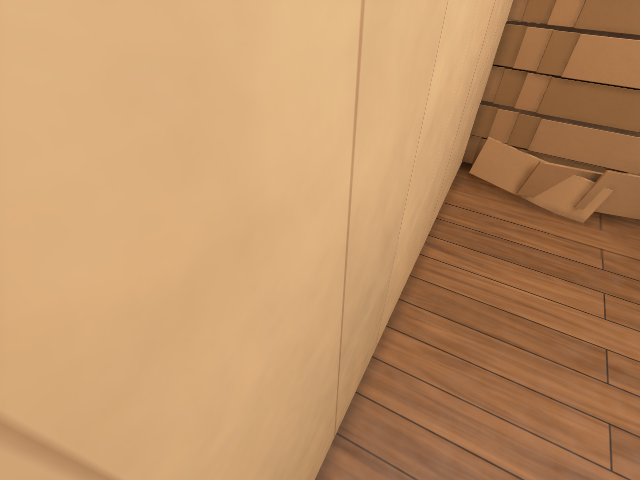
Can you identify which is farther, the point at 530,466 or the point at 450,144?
the point at 450,144

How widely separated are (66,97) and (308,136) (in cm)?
16.3

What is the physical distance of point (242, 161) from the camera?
0.628ft

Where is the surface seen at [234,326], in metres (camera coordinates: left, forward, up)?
(0.060, 0.246, -0.061)

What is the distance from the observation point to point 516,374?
3.589 feet

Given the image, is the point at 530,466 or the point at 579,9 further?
the point at 579,9

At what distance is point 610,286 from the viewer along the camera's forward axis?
52.51 inches

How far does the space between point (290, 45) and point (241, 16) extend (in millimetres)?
44

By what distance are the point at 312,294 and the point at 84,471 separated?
0.24 metres

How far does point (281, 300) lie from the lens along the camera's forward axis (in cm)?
30.6

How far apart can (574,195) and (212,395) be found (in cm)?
180.9

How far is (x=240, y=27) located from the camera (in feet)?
0.52

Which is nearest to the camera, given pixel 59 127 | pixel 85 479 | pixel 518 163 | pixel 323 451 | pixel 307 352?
pixel 59 127

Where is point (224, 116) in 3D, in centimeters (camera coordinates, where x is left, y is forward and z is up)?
(4.6, 16.7, 5.9)

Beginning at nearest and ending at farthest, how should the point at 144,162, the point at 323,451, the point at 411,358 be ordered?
1. the point at 144,162
2. the point at 323,451
3. the point at 411,358

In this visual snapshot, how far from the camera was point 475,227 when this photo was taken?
62.05 inches

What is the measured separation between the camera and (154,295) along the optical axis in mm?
166

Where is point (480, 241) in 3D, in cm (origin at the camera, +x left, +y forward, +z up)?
(-69.7, 151.3, -0.7)

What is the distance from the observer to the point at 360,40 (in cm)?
27.3

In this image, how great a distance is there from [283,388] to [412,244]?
79.6 cm

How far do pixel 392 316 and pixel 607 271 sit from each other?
35.75 inches

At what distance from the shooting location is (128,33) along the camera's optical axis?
0.12 meters

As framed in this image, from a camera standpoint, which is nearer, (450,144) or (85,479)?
(85,479)
